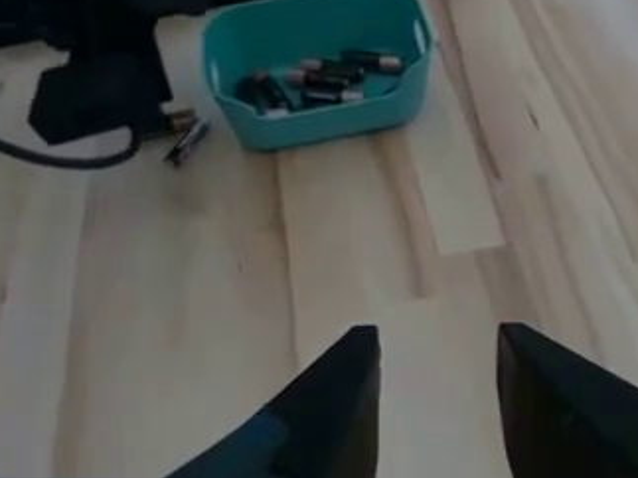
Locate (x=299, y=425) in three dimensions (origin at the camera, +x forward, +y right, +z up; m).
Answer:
(0.070, -0.002, -0.020)

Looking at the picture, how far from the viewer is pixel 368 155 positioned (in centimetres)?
44.9

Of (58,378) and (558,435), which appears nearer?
(558,435)

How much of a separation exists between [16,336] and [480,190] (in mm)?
304

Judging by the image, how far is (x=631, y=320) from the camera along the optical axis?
0.34 meters

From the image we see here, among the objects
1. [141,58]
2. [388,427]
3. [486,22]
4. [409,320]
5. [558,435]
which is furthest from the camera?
[486,22]

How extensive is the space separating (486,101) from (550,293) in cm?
16.5

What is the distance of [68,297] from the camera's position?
0.42 m

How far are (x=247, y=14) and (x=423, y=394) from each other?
0.30m

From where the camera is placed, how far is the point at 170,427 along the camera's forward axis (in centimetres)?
35.4

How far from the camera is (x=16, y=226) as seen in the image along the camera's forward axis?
18.12 inches

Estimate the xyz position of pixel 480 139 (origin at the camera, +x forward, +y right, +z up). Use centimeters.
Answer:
(44.2, 11.4, 7.0)

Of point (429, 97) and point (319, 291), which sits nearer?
point (319, 291)

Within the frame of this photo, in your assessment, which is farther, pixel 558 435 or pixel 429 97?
pixel 429 97

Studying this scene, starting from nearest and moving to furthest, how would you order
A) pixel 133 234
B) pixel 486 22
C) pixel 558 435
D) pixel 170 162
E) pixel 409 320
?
pixel 558 435, pixel 409 320, pixel 133 234, pixel 170 162, pixel 486 22

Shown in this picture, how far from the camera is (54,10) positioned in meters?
0.38

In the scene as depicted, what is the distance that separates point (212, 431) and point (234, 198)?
0.530 feet

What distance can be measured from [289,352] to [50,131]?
182mm

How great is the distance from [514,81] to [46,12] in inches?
12.42

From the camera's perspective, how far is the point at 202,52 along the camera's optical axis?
45.1cm

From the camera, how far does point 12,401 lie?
37.9cm

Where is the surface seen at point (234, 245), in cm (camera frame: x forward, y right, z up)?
(42.0, -5.4, -0.5)

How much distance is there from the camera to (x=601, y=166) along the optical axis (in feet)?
1.35
